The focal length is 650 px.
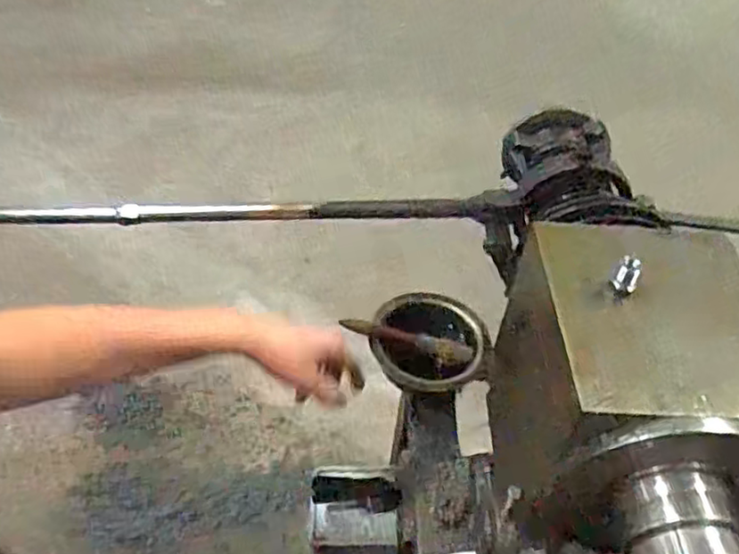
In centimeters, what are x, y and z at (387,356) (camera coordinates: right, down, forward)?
(2.0, 9.0, 73.5)

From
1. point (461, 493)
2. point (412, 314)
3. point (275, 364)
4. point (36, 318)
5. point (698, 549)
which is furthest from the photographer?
point (412, 314)

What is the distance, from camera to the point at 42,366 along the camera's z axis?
1.589 feet

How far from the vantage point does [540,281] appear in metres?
0.653

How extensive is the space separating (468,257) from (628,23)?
294 millimetres

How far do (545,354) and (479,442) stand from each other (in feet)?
0.419

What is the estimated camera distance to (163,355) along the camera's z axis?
1.739ft

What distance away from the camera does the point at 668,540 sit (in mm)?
377

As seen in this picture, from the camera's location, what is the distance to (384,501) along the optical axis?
688mm

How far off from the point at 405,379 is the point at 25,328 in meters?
0.399

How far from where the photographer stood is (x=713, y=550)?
366 millimetres

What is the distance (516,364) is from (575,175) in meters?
0.220

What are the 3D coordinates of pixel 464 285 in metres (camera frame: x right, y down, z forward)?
(0.116, 0.010, 0.789)

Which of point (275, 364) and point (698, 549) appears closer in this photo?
point (698, 549)

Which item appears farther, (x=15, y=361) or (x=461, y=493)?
(x=461, y=493)

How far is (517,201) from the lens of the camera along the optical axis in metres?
0.624

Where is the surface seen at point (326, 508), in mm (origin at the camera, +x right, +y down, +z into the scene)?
(-45, 243, 688)

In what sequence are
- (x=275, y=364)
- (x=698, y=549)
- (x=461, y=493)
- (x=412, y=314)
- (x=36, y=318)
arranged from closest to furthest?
1. (x=698, y=549)
2. (x=36, y=318)
3. (x=275, y=364)
4. (x=461, y=493)
5. (x=412, y=314)

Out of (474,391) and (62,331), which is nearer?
(62,331)

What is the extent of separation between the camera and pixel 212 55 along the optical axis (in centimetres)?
46.5

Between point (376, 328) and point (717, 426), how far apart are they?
413 mm

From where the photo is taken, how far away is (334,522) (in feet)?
2.249

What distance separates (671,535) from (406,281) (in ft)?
1.507
